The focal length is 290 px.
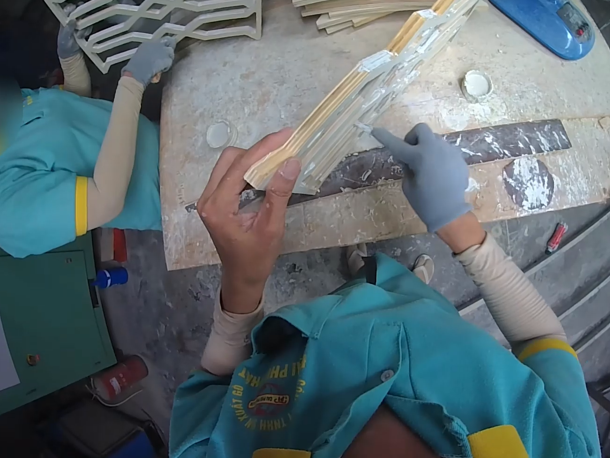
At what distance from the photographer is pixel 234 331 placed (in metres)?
0.274

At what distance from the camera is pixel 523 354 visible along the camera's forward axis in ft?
0.857

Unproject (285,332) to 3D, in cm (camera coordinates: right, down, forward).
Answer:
(-2.0, 9.2, 24.9)

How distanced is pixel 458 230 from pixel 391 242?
1047 millimetres

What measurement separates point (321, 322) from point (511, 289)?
0.238 metres

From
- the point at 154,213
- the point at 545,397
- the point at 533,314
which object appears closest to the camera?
the point at 545,397

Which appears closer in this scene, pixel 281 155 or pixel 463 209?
pixel 281 155

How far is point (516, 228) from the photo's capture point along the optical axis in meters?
1.156

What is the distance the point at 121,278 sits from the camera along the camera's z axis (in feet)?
5.610

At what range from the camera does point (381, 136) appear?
35.2 cm

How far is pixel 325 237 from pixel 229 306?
285 mm

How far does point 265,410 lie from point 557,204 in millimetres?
589

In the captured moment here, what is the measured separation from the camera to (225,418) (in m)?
0.196

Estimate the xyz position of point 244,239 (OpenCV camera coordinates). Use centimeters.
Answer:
(-4.9, 0.9, 22.6)

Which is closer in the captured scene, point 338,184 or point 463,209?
point 463,209

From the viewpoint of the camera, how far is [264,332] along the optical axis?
0.258 meters

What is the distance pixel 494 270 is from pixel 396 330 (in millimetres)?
156

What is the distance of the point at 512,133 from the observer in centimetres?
43.5

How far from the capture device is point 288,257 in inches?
57.29

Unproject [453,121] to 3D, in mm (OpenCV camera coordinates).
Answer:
(276, -209, 471)

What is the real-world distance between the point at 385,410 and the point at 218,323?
192 mm

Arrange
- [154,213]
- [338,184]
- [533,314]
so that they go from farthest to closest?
[154,213] → [338,184] → [533,314]
